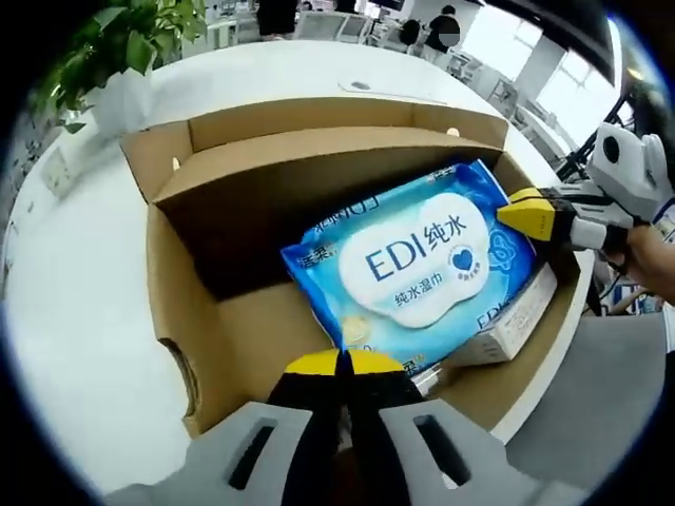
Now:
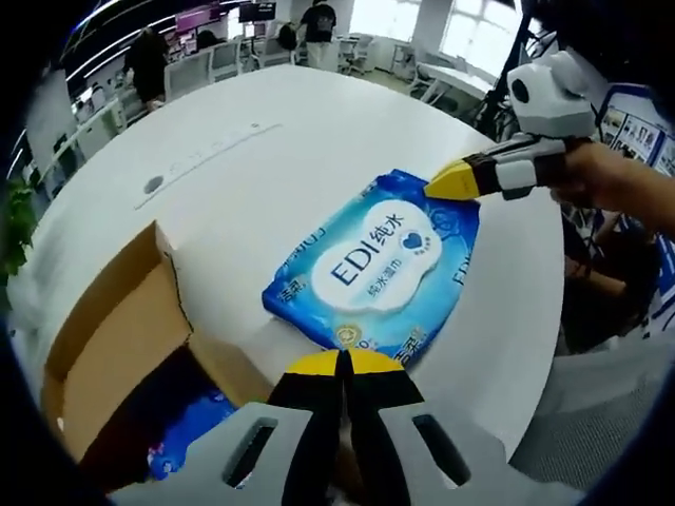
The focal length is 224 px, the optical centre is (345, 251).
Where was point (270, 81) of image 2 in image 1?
[422, 68]
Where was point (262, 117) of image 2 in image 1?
[433, 92]
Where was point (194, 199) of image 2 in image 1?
hidden
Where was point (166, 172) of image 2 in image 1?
[368, 84]
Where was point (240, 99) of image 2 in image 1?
[407, 70]
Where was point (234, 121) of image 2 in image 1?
[413, 83]
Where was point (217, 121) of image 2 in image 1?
[397, 76]
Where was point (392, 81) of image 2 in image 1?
hidden
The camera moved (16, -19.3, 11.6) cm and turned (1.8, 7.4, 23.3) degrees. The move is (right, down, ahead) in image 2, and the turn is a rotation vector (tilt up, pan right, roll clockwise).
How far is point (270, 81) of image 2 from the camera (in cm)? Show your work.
In image 1: (422, 68)
Lens distortion: too large to triangulate
Estimated depth ~ 53.8 cm
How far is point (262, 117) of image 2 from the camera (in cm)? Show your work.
In image 1: (433, 92)
Lens distortion: too large to triangulate
Estimated depth ~ 37.1 cm
